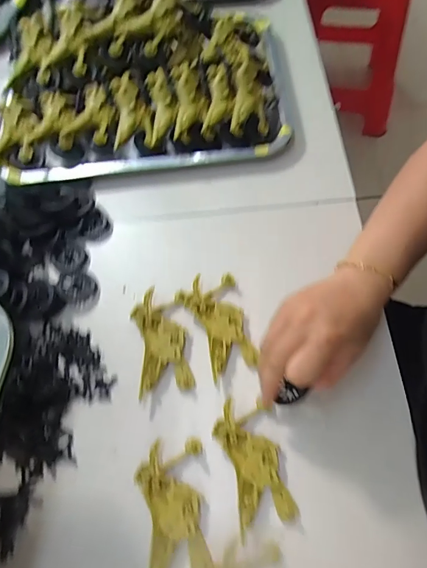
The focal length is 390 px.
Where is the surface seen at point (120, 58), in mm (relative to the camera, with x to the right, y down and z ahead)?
(-109, -267, 483)

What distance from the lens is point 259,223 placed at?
17.15 inches

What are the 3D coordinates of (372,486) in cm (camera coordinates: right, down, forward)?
(12.3, 15.7, 29.1)

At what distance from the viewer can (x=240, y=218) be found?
17.08 inches

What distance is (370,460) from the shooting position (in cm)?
30.1

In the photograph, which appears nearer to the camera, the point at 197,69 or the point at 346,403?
the point at 346,403

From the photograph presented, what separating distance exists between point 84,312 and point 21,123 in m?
0.251

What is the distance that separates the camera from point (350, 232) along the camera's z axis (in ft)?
1.431

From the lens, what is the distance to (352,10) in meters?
1.196

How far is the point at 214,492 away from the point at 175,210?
284mm

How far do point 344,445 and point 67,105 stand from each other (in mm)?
479

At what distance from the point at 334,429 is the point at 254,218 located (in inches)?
9.14

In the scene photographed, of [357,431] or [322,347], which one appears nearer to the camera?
[322,347]

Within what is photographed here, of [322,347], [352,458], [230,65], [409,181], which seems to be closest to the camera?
[322,347]

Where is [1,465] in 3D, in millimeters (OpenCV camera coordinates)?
(-176, 151, 327)

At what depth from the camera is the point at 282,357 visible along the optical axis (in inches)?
11.29

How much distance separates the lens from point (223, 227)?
437 mm

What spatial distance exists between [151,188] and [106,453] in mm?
279

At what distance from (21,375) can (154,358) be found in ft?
0.387

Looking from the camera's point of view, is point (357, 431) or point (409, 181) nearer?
point (357, 431)

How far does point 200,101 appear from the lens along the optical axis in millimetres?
461

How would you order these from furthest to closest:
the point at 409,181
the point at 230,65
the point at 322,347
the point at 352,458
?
the point at 230,65
the point at 409,181
the point at 352,458
the point at 322,347

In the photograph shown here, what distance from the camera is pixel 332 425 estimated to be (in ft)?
1.048
